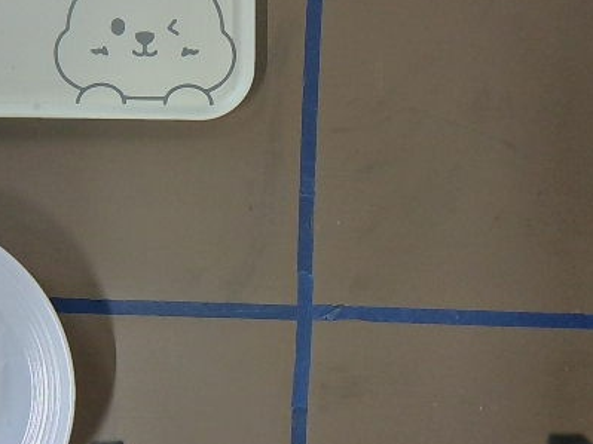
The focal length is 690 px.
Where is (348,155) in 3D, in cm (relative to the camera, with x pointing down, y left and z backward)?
(-4.3, -3.4, -44.8)

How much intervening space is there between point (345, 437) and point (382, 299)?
3.71 inches

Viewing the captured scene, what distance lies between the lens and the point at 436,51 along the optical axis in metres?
0.45

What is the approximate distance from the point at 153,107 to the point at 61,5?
0.288 ft

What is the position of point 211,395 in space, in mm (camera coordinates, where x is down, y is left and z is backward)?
(114, 55, -453)

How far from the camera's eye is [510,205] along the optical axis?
0.45 m

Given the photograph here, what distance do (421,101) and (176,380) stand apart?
0.794 feet

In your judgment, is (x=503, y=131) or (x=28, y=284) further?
(x=503, y=131)

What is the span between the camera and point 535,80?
44.9cm

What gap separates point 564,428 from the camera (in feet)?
1.52

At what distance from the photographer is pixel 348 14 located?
443 millimetres

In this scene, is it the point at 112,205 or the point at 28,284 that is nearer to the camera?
the point at 28,284

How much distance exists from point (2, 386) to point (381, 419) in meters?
0.24

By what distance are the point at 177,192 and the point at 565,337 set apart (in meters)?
0.27

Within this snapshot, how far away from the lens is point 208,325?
451mm

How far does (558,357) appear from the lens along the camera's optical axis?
45.9 cm

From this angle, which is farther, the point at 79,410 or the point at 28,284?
the point at 79,410

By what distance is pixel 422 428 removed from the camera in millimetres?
459

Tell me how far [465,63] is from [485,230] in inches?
4.32

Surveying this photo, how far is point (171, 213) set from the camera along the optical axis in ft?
1.46

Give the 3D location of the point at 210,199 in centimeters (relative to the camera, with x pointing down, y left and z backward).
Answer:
(-1.5, 5.6, -44.6)
